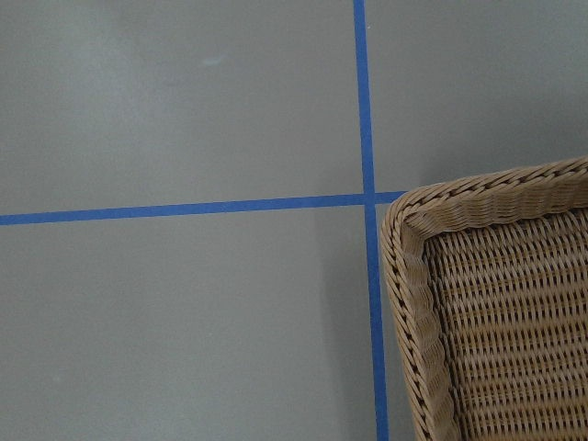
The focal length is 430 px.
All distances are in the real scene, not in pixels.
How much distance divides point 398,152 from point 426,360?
7.02 inches

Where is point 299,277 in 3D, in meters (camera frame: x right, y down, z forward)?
(0.005, 0.050, 0.387)

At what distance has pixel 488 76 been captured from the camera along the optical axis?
378 millimetres

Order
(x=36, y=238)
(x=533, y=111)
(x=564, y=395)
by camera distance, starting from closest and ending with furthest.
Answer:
(x=564, y=395) < (x=533, y=111) < (x=36, y=238)

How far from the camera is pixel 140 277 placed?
1.345 ft

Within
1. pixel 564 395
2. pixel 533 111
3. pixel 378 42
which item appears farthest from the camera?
pixel 378 42

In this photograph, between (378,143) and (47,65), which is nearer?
(378,143)

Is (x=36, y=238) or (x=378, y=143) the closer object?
(x=378, y=143)

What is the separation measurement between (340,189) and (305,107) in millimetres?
85

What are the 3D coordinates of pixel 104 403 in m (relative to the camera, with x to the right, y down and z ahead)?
(-0.180, 0.172, 0.404)

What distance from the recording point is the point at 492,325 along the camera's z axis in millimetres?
345

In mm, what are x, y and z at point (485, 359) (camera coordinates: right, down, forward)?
(154, 111, 343)

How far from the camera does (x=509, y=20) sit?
0.379 metres

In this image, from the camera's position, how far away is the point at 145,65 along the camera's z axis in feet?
1.405

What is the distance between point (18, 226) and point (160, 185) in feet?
0.516

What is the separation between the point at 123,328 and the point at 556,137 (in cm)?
42.8

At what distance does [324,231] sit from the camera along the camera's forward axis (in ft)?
1.269

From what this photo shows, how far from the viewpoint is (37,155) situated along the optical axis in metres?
0.438

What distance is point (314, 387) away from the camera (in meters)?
0.376

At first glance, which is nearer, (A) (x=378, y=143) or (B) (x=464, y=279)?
(B) (x=464, y=279)

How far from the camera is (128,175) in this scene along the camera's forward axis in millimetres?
421

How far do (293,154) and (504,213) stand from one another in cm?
18.7

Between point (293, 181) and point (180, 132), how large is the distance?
12.3 cm
